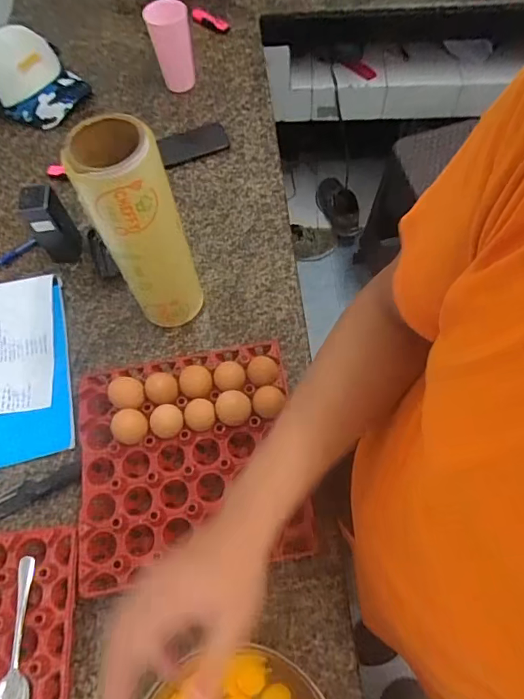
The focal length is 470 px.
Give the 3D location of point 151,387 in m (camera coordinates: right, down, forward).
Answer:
(-0.150, 0.051, 0.640)

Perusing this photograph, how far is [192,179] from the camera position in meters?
0.90

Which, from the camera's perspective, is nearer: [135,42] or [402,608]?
[402,608]

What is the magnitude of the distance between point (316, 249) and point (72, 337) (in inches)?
48.07

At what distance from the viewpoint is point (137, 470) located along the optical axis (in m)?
0.64

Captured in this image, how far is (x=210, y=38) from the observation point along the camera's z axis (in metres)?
1.12

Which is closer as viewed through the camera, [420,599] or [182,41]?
[420,599]

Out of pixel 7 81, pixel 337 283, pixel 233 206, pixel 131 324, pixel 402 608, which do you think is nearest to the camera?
pixel 402 608

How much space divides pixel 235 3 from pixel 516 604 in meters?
1.39

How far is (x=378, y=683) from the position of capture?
1.22 meters

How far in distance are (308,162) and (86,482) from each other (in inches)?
61.87

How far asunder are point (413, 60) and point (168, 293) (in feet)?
3.51

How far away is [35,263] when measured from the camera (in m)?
0.82

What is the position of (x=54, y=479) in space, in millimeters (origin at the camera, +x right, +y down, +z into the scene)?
(-283, 177, 644)

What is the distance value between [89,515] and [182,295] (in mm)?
324

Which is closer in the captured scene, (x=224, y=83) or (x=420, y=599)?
(x=420, y=599)

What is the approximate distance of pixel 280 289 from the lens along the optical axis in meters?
0.78

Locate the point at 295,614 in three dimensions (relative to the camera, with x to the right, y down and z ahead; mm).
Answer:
(40, 321, 572)

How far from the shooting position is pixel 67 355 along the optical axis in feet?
2.42

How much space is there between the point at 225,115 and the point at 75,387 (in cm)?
63.6

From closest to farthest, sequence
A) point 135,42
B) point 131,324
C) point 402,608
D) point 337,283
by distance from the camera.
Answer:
point 402,608 → point 131,324 → point 135,42 → point 337,283

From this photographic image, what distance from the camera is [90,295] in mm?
794

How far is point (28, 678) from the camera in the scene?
0.51 m
